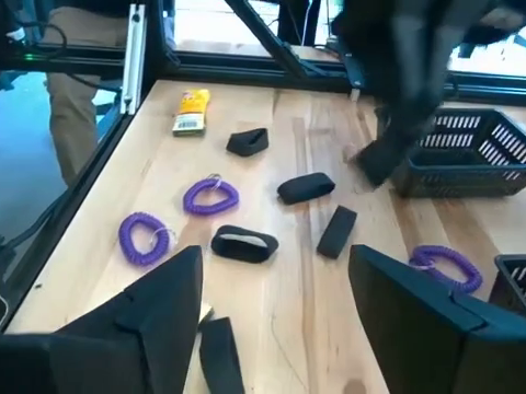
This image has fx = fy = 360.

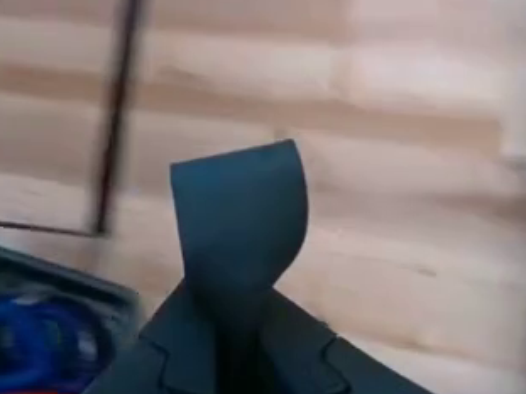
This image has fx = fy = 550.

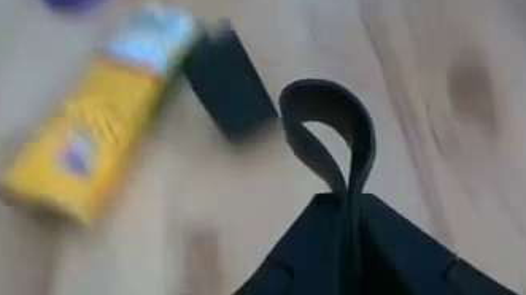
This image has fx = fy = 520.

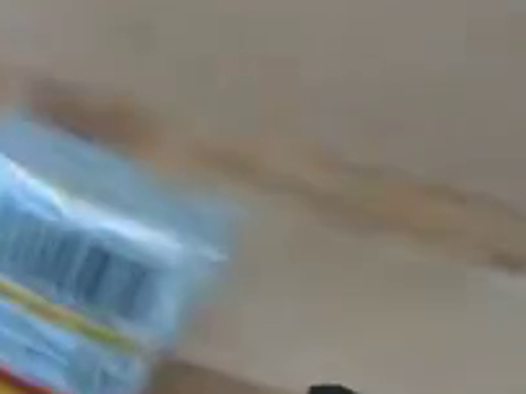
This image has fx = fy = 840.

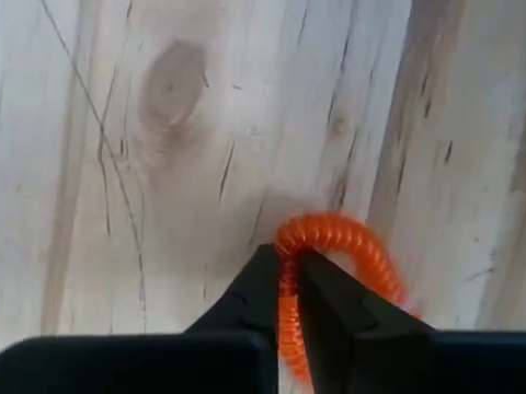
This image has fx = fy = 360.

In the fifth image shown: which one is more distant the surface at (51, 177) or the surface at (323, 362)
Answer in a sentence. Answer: Of the surface at (51, 177) and the surface at (323, 362), the one with the larger depth is the surface at (51, 177).
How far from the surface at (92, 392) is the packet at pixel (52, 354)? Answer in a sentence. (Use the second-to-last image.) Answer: The Euclidean distance from the packet at pixel (52, 354) to the surface at (92, 392) measures 0.009m.
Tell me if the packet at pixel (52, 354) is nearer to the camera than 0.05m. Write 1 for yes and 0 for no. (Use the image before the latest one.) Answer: 0
